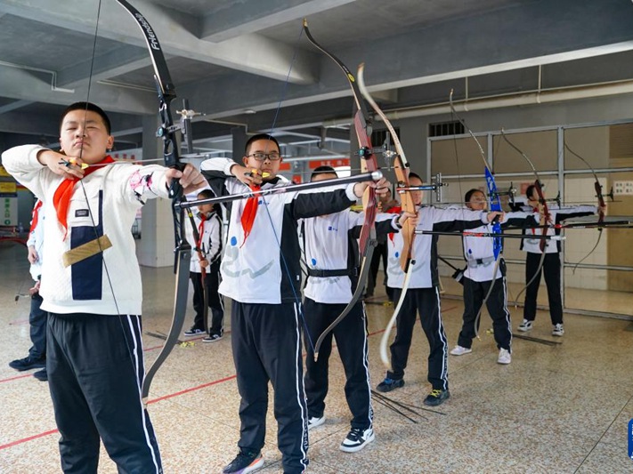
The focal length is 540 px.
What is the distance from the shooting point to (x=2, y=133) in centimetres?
1347

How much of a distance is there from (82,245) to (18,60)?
580cm

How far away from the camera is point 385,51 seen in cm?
532

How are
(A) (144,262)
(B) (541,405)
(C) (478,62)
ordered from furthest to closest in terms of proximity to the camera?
(A) (144,262)
(C) (478,62)
(B) (541,405)

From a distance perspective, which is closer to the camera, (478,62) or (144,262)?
(478,62)

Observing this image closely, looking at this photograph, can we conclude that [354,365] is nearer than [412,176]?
Yes

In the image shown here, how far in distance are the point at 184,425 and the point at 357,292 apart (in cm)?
118

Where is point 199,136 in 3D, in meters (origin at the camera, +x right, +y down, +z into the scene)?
(-2.34, -2.02, 10.83)

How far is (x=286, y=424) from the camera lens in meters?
1.85

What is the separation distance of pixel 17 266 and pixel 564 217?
8682 millimetres

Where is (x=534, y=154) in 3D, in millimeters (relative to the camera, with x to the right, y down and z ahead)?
(2763, -1049, 6741)

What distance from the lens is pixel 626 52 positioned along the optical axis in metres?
5.77

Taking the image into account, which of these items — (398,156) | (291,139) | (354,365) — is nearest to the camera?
(398,156)

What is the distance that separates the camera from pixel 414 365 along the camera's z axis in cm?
336

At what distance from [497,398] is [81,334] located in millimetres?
2146

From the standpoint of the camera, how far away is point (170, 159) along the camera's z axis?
1323 mm

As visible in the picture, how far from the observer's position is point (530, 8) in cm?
442

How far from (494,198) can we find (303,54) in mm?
3130

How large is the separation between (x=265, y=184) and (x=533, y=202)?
2968 millimetres

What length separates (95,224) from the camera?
4.60 feet

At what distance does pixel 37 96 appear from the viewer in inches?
255

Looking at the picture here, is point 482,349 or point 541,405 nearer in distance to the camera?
point 541,405

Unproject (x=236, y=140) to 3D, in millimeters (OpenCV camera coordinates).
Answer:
(-1409, -1694, 9485)
